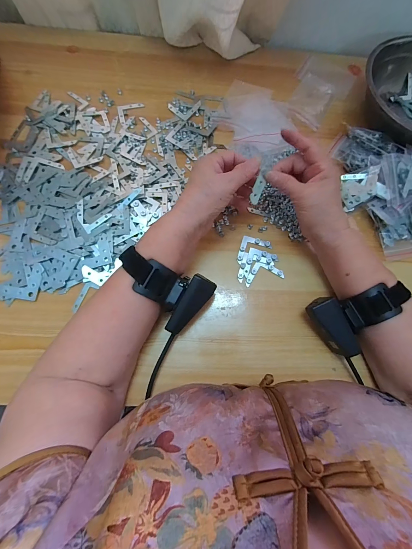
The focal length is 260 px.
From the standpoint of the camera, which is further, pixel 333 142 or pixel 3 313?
pixel 333 142

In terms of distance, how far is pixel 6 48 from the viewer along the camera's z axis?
1.500 ft

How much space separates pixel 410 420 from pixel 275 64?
0.557 meters

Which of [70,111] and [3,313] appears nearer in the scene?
[3,313]

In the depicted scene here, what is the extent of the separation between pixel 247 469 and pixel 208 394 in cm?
5.6

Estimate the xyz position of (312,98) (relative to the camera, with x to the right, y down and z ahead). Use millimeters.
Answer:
(186, -306, 419)

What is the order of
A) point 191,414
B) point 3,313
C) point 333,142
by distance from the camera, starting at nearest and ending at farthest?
1. point 191,414
2. point 3,313
3. point 333,142

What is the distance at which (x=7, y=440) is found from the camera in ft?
0.674

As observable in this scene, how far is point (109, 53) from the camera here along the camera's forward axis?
46.0 cm

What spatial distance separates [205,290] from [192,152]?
0.756 ft

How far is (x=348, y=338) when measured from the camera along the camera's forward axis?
0.279 meters

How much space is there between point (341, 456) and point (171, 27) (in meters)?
0.581

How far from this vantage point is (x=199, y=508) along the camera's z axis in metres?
0.140

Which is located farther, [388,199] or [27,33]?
[27,33]

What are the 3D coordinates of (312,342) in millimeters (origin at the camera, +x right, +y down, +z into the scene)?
(136, 84, 317)

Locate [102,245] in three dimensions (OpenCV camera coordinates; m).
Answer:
(-0.132, -0.040, 0.346)

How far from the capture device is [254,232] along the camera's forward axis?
0.358m

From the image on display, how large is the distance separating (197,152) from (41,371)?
339mm

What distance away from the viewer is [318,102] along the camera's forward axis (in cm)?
41.4

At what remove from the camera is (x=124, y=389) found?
29.4 cm

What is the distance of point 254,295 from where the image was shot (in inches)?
13.11

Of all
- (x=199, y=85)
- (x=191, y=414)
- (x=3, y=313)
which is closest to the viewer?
(x=191, y=414)
